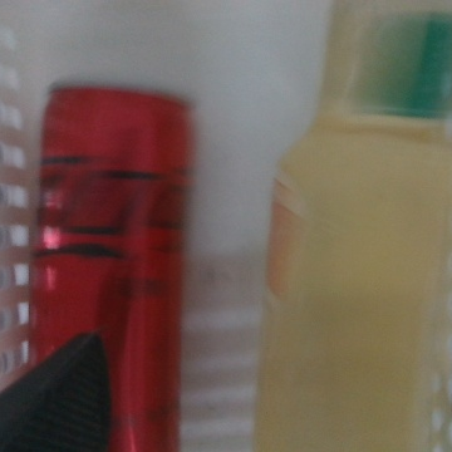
The side-to-side move that centers the gripper on the red can seen at [111, 251] is 0.06 m to the left.
Only counting the approach direction, the red can seen at [111, 251] is forward of the fingertip plane by 0.08 m.
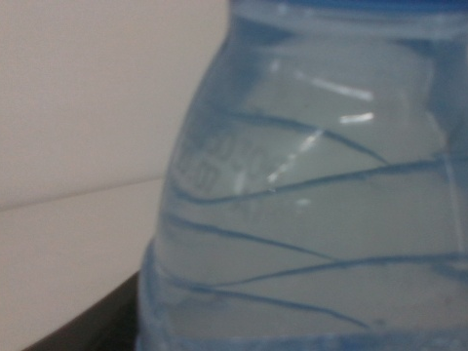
The side-to-side move that centers the gripper on the bottle is 0.02 m to the right.
Only counting the approach direction, the bottle is forward of the fingertip plane by 0.16 m.
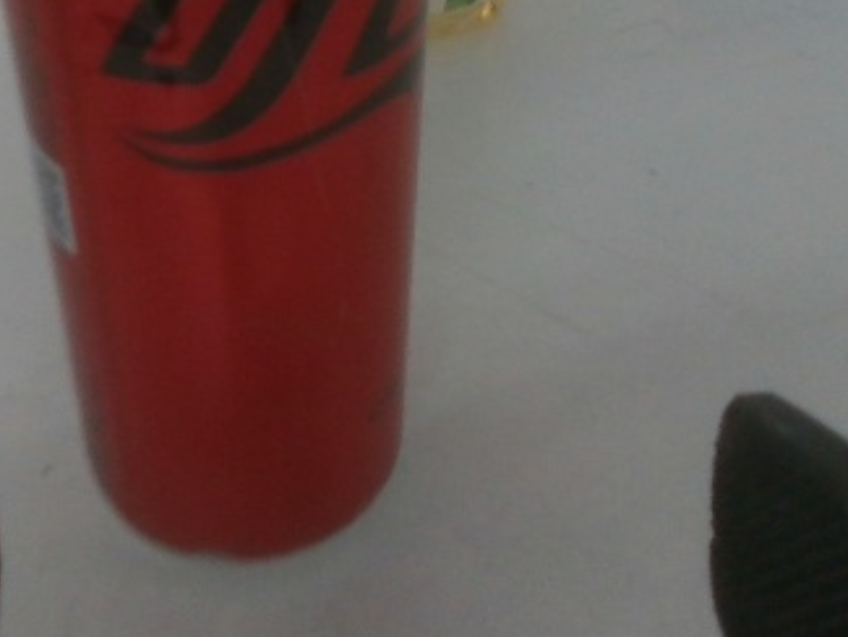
Only counting the approach direction, the can seen at [217, 116] is forward of the fingertip plane by 0.03 m.
